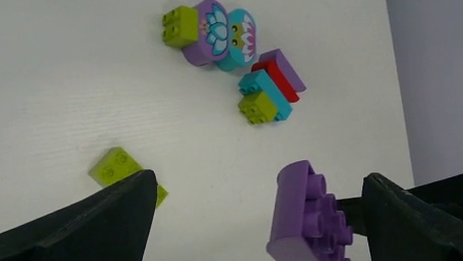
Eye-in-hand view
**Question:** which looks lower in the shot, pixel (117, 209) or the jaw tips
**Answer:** pixel (117, 209)

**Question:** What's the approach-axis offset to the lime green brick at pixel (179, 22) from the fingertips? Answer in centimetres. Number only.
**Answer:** 23.6

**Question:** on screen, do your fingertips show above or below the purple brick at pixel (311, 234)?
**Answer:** above

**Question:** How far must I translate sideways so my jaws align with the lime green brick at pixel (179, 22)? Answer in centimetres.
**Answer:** 8.2 left

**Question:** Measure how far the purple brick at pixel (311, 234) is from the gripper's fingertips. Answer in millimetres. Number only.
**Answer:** 29

